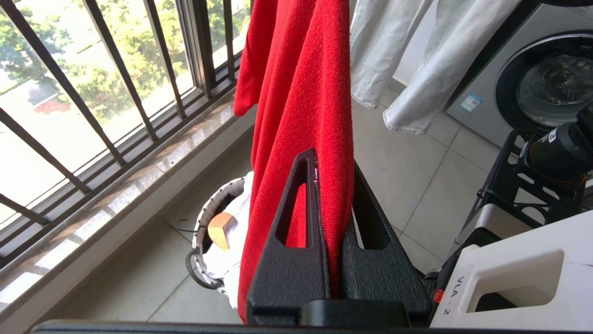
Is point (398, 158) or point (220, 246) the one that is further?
point (398, 158)

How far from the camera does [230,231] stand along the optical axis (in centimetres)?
96.5

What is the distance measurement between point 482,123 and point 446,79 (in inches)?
36.06

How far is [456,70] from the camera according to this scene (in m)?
0.831

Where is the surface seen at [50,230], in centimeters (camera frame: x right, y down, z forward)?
(-73.0, 17.5, 89.3)

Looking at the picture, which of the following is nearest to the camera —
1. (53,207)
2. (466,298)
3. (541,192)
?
(466,298)

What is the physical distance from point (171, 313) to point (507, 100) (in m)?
1.732

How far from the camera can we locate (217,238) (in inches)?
37.04

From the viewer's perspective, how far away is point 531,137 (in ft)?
1.963

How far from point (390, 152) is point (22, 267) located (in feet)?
5.145

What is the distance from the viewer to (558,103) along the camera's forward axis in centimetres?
139.6

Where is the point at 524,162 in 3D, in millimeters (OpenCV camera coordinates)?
(443, -19, 570)

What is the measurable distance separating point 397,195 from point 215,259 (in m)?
0.981

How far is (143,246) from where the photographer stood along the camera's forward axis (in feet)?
4.026

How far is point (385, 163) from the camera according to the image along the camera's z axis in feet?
5.256

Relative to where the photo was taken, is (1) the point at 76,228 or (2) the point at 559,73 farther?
(2) the point at 559,73

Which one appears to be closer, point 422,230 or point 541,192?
point 541,192

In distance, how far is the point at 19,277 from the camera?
86.6 cm

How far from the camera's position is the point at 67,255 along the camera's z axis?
90.5 centimetres

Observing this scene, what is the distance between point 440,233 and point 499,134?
0.622 metres

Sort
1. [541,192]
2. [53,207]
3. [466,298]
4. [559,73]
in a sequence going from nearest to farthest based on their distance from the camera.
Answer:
[466,298], [541,192], [53,207], [559,73]

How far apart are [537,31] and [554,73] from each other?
32.1 centimetres

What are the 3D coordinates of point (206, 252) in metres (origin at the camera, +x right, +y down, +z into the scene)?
(-0.281, 0.256, 0.961)
